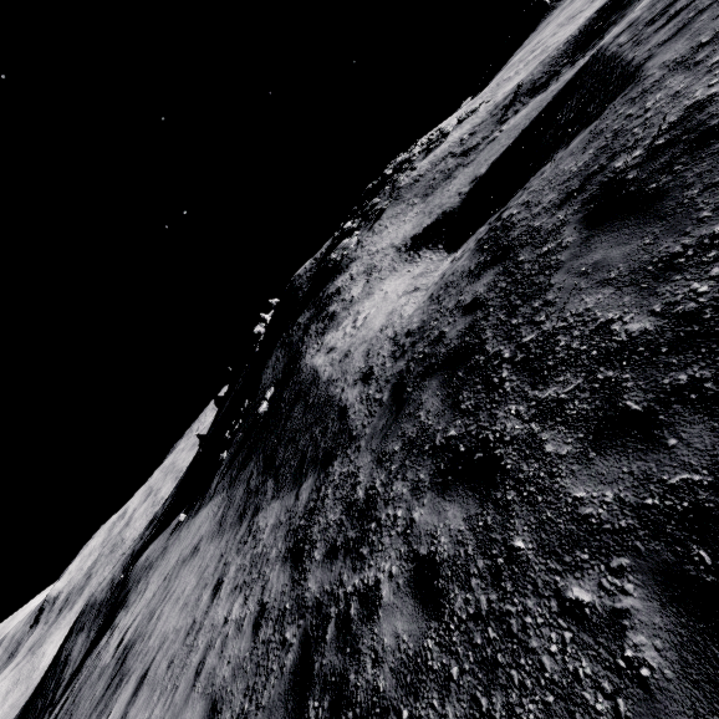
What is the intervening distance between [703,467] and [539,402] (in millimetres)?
1450

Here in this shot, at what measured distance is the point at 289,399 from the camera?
16754 mm

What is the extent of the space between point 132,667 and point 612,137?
16.0 m

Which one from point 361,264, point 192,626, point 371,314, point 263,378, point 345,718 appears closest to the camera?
point 345,718

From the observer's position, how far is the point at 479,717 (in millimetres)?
2306

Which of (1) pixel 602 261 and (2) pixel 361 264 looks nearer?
(1) pixel 602 261

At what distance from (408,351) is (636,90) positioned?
5369 mm

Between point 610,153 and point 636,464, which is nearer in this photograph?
point 636,464

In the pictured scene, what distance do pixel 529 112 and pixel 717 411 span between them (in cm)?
1814

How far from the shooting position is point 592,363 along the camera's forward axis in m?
3.12

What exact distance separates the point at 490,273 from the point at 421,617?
16.4 feet

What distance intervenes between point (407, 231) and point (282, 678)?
66.4 ft

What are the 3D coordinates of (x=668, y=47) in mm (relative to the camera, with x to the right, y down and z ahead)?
(4464, -4509, 5553)

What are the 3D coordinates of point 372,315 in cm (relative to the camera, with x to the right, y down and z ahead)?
(48, -162, 1423)

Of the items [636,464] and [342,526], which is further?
[342,526]

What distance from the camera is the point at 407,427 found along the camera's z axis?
571 centimetres

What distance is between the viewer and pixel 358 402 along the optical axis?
340 inches

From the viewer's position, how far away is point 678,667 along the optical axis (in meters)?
1.67

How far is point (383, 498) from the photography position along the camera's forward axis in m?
5.04

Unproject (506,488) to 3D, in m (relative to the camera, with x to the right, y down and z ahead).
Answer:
(1.17, 1.01, 3.18)

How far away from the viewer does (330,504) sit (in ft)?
21.7

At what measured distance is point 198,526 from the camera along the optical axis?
62.8ft

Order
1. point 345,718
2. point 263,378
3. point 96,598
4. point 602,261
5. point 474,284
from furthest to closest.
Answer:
point 96,598 > point 263,378 > point 474,284 > point 602,261 > point 345,718
